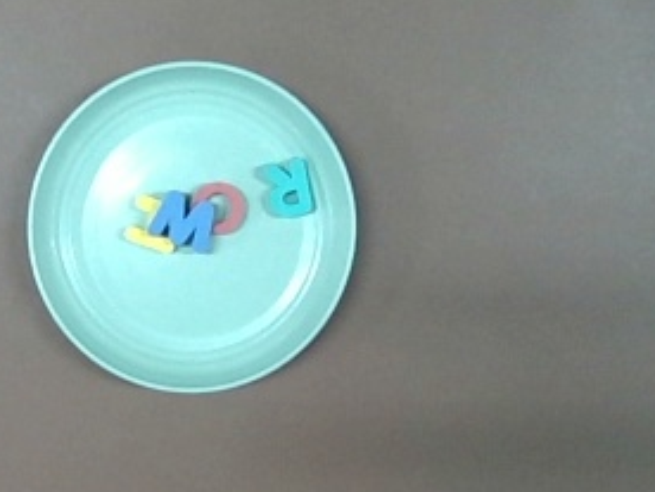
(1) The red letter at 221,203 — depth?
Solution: 58.2 centimeters
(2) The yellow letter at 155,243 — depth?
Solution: 57.0 centimeters
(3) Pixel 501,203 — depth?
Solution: 61.0 centimeters
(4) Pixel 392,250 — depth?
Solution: 60.2 centimeters
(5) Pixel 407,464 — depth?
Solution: 61.1 centimeters
